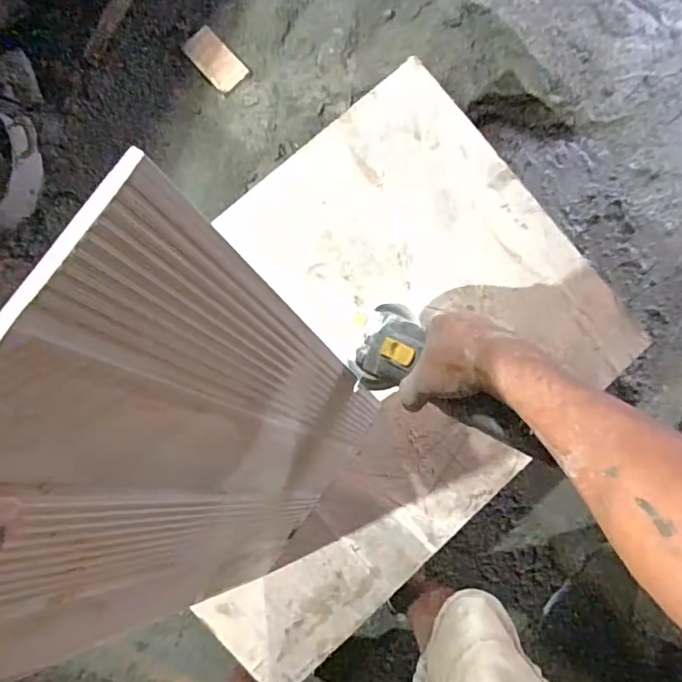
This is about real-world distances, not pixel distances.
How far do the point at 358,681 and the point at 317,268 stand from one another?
3.038ft

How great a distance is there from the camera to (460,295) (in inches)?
31.26

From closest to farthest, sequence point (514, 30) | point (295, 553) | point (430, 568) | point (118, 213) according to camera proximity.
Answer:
point (118, 213) → point (295, 553) → point (514, 30) → point (430, 568)

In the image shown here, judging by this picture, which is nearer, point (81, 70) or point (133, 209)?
point (133, 209)

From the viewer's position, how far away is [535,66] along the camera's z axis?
3.612ft

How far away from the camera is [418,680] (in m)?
0.78

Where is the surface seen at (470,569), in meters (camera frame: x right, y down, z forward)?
(0.289, 0.509, 1.173)

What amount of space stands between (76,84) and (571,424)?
125.6 cm

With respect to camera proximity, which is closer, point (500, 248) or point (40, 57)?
point (500, 248)

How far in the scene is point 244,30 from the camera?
3.661 ft

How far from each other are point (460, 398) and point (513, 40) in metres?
0.94

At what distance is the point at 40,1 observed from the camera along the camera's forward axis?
1103 mm

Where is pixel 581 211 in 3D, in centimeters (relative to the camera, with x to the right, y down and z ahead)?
(54.7, -29.5, 119.8)

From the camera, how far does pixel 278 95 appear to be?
1.06 meters

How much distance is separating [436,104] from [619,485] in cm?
66.3

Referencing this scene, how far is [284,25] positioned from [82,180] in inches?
21.38

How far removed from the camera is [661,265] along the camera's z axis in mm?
1223

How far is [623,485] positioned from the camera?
302 millimetres

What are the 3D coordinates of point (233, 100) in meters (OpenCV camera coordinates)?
(-0.223, -0.501, 1.096)

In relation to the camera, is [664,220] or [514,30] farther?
[664,220]

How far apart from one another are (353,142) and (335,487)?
50.9cm

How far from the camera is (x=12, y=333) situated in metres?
0.19

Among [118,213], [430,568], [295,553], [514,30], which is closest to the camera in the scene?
[118,213]
